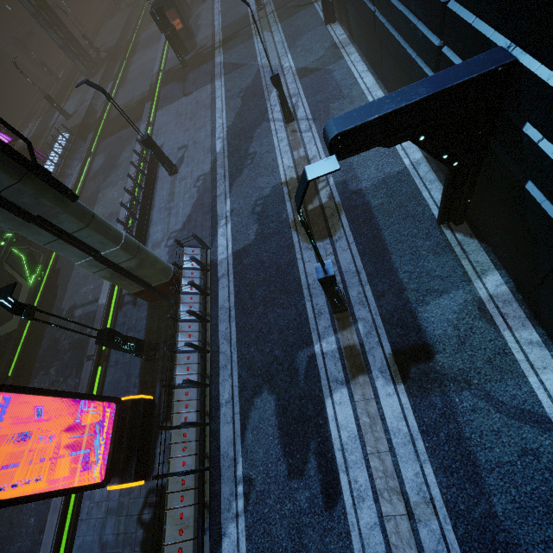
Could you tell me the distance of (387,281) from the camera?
29.9 feet

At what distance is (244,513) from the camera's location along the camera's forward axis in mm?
7570

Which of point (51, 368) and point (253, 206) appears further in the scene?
point (51, 368)

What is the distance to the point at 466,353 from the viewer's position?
293 inches

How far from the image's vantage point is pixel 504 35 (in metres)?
5.36

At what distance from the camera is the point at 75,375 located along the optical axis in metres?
13.7

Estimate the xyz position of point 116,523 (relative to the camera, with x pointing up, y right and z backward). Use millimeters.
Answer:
(-7744, -5032, -8680)

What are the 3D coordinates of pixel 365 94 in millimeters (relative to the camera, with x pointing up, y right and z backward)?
(9127, 4488, -13875)

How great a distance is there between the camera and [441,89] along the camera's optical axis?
17.6 ft

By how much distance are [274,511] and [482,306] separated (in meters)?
8.00

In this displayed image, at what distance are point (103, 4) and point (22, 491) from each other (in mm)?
83512

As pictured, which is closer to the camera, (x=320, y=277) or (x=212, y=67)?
(x=320, y=277)

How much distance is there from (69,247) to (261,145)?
10519mm

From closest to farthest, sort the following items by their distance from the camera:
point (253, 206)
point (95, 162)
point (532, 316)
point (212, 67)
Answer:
point (532, 316) → point (253, 206) → point (212, 67) → point (95, 162)

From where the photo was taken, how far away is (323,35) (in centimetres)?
1816

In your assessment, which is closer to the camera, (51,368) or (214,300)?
(214,300)

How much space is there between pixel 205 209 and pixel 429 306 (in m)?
11.1

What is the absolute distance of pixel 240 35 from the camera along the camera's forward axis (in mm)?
23203

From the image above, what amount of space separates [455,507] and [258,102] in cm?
2013

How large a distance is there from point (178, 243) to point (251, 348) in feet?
18.9

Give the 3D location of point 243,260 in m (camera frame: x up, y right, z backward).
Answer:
(0.68, -1.42, -11.77)

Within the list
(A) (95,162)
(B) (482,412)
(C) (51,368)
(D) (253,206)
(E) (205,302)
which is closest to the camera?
(B) (482,412)

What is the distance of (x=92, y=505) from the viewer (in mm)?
9219
